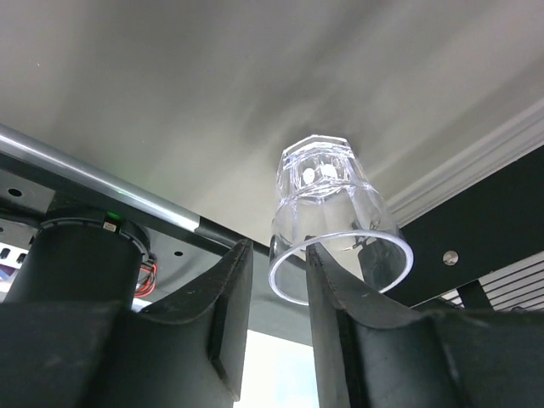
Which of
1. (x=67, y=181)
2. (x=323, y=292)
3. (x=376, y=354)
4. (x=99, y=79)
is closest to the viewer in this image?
(x=376, y=354)

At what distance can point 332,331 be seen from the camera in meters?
0.065

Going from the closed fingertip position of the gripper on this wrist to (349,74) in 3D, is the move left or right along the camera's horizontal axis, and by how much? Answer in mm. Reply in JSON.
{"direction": "right", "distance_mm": 33}

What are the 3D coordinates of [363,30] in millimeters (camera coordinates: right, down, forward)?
(37, -73, 139)

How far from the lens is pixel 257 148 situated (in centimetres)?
18.2

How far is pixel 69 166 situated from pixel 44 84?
0.157 feet

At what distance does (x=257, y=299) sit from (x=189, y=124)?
19.9 cm

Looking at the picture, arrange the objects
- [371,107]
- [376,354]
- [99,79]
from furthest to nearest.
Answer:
[371,107], [99,79], [376,354]

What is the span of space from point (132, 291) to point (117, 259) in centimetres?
2.4

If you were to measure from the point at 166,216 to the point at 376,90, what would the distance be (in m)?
0.147

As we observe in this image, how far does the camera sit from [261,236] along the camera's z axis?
24.4cm

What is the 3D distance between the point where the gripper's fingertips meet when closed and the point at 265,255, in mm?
114

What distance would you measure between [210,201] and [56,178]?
0.088 m

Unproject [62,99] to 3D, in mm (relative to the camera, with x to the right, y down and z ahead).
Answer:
(-99, -49, 153)

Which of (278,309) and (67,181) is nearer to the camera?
(67,181)

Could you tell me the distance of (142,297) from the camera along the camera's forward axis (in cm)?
28.6

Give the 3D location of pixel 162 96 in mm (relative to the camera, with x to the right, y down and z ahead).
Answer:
(-53, -51, 155)

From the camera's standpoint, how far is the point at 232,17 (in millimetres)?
132

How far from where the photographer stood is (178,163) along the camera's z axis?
0.186 m

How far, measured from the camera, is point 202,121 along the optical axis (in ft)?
0.549

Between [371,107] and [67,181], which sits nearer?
[371,107]

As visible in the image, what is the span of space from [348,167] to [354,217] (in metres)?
0.035

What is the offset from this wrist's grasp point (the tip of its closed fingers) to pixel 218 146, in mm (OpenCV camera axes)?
(-32, -50, 30)

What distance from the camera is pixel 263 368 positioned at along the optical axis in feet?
1.584

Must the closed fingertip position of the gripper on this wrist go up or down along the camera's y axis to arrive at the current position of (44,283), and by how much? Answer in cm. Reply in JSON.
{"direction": "down", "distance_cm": 2.0}

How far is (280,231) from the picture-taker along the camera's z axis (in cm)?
14.5

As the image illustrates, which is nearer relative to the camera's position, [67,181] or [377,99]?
[377,99]
